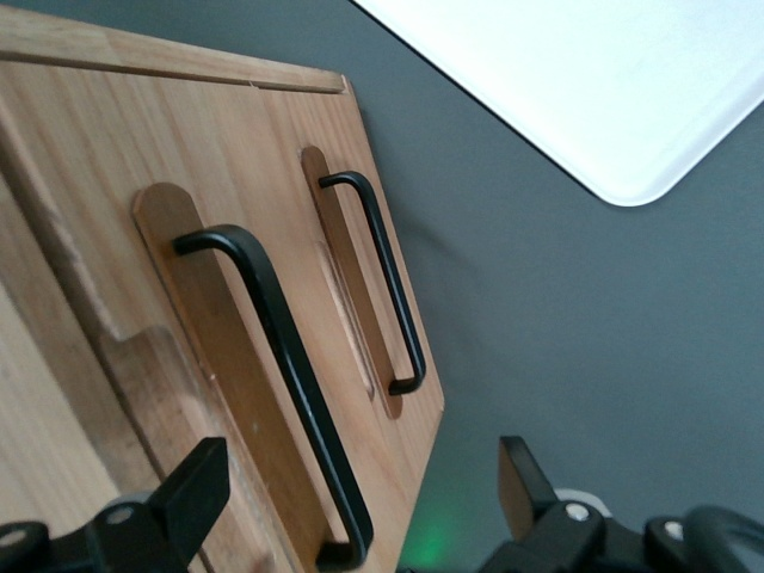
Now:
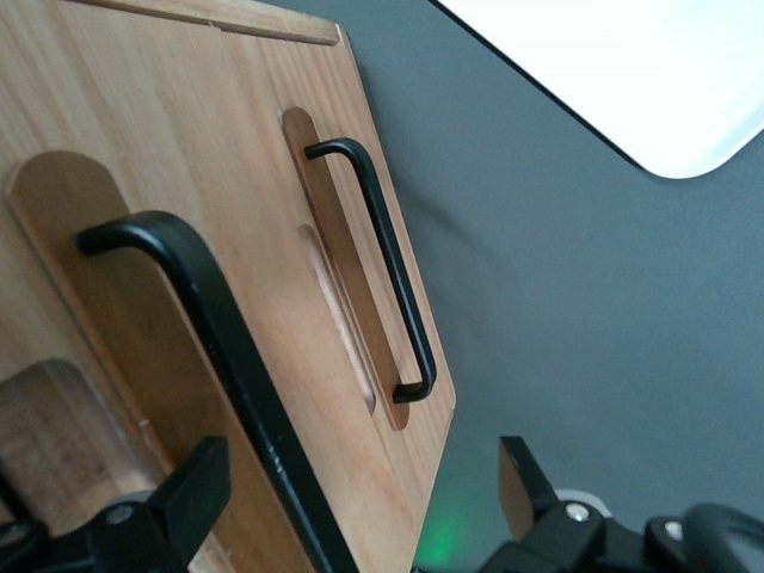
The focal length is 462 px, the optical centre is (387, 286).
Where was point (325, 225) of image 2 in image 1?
[334, 241]
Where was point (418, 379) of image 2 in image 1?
[410, 374]
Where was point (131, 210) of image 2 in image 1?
[204, 225]
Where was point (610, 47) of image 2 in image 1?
[569, 98]
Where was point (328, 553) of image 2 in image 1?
[344, 483]
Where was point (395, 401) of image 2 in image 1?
[390, 394]
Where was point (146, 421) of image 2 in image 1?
[214, 376]
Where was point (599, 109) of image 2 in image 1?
[562, 148]
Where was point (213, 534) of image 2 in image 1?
[256, 468]
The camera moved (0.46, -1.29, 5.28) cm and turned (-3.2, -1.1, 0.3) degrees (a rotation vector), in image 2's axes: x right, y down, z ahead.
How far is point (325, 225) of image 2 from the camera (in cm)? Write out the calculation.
In image 1: (334, 241)
Lens distortion: small
Without the rotation = (334, 241) rotated by (3.2, 1.1, -0.3) degrees = (342, 215)
Disparity in x = 342 - 325 = 17 px
Pixels from centre = 342 - 387 = -45 px
Depth = (focal length · move right - pixels from centre · move ahead) / disparity = (462 · 0.46 - (-45) · 5.28) / 17 = (212.52 - (-237.6)) / 17 = 450.12 / 17 = 26.5 cm
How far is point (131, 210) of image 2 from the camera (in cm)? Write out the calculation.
In image 1: (204, 225)
Lens distortion: small
Without the rotation = (204, 225) rotated by (3.2, 1.1, -0.3) degrees = (212, 200)
Disparity in x = 212 - 131 = 81 px
Pixels from centre = 212 - 387 = -175 px
Depth = (focal length · move right - pixels from centre · move ahead) / disparity = (462 · 0.46 - (-175) · 5.28) / 81 = (212.52 - (-924)) / 81 = 1136.52 / 81 = 14.0 cm
